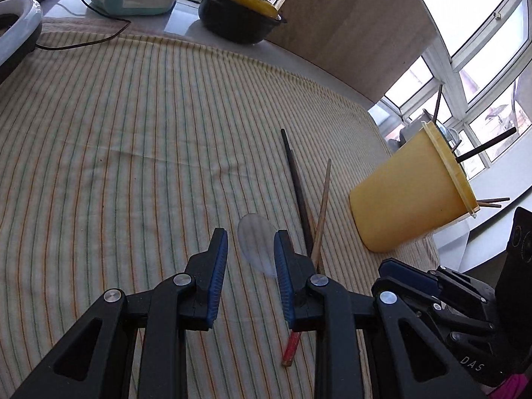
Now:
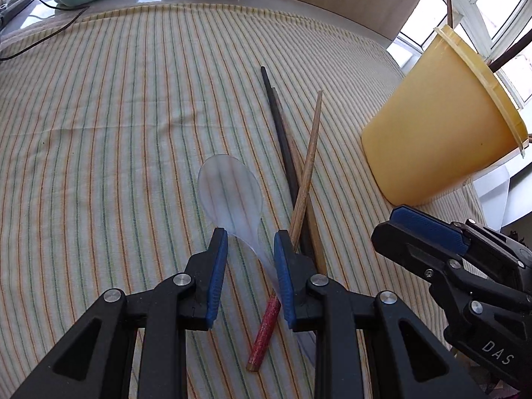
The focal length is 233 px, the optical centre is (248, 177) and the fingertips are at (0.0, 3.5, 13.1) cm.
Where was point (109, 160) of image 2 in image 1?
[173, 193]
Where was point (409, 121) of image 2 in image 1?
[391, 190]
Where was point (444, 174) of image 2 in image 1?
[411, 230]
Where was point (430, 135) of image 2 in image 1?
[405, 203]
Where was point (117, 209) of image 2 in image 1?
[183, 237]
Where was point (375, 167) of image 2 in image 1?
[360, 222]
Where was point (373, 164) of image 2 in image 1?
[358, 220]
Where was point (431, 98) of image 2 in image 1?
[409, 176]
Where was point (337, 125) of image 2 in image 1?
[334, 186]
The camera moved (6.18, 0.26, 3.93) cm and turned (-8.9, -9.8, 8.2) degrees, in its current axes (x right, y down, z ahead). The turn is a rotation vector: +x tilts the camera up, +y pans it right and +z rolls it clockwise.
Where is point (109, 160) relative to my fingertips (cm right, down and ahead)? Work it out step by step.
In image 1: (173, 193)
Lens distortion: too large to triangulate
Depth by eye ≈ 12.8 cm
Right of the camera ≈ -8.8 cm
Down from the camera ≈ -1.1 cm
Offset = (right, down, depth) - fingertips = (-8.8, -1.1, 12.8) - (0.0, 3.5, 13.1) = (-8.8, -4.6, -0.3) cm
Would closing now pinch that exact spot? no
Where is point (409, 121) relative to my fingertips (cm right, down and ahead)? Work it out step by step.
In image 1: (391, 190)
Lens distortion: significant, but it mostly cancels in the depth
Corrected for the turn = (391, 190) rotated by (8.9, 9.8, -8.2) degrees = (453, 126)
Parallax in x = 453 - 409 = 44 px
Pixels from centre = 453 - 248 = 205 px
Depth = (focal length × move right - pixels from centre × move ahead) / parallax = (233 × 6.18 - 205 × 3.93) / 44 = (1439.94 - 805.65) / 44 = 634.29 / 44 = 14.4 cm
Right of the camera ≈ 12.3 cm
Down from the camera ≈ -4.4 cm
Offset = (right, down, depth) - fingertips = (12.3, -4.4, 14.4) - (0.0, 3.5, 13.1) = (12.3, -7.9, 1.3) cm
Would closing now pinch that exact spot? no
